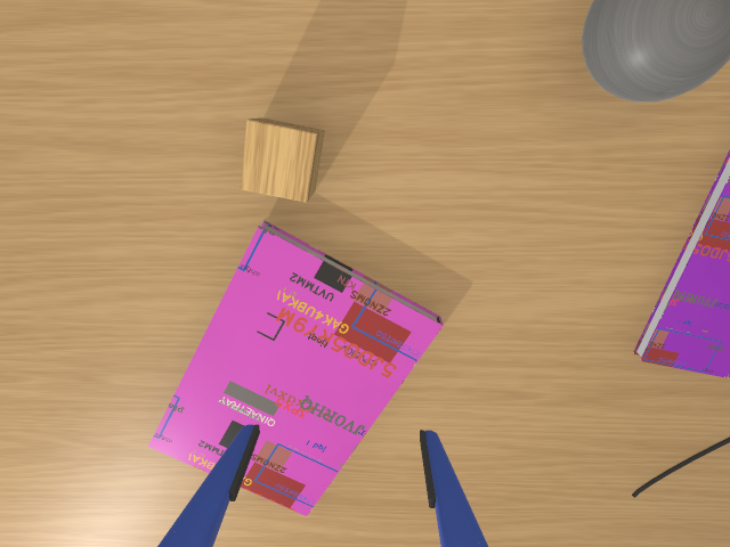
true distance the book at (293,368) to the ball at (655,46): 0.261m
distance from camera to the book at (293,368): 0.303m
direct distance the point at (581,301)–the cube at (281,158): 0.212m
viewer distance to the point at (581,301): 0.296m
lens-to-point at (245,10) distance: 0.243m
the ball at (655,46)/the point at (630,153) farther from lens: the point at (630,153)
